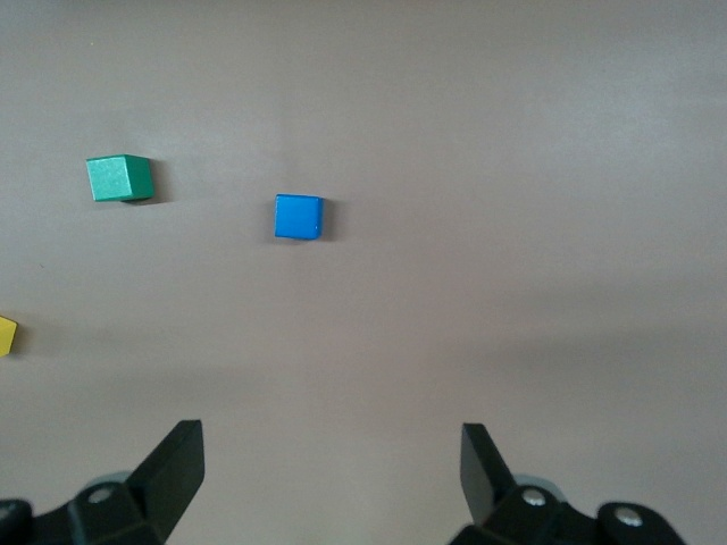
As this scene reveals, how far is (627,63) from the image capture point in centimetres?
51.0

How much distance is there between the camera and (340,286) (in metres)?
0.567

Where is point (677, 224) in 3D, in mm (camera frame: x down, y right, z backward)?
(-62, 382, -535)

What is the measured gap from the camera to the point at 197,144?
0.548 m

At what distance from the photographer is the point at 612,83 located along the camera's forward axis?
514 mm

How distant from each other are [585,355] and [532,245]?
162mm

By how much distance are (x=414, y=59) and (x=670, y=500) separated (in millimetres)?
669

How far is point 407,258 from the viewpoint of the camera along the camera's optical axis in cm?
55.7

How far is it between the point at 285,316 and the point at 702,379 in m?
0.547

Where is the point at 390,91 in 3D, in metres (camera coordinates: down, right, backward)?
(-0.220, 0.029, -0.527)

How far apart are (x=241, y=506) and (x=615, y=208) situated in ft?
2.107

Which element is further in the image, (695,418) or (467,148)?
(695,418)

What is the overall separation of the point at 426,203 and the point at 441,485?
1.260 ft

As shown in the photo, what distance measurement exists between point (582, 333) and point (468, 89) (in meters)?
0.337

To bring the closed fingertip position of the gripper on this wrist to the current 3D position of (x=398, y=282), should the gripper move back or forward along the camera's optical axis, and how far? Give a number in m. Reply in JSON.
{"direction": "forward", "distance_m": 0.399}

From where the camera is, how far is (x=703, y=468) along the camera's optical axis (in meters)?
0.581

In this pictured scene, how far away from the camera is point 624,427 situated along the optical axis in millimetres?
578

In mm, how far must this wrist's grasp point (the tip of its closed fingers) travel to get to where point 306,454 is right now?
486

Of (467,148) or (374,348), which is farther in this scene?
(374,348)

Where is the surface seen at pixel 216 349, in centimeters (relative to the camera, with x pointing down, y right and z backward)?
(10.0, -20.1, -58.8)

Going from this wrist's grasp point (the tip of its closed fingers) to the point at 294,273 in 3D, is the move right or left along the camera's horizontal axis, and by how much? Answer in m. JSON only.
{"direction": "left", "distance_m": 0.081}

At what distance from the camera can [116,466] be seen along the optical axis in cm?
62.2

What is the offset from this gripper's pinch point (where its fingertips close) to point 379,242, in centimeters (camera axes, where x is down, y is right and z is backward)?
(-10.0, 2.8, -39.2)

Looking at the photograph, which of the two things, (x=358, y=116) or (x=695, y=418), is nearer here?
(x=358, y=116)

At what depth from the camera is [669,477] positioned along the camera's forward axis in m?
0.585
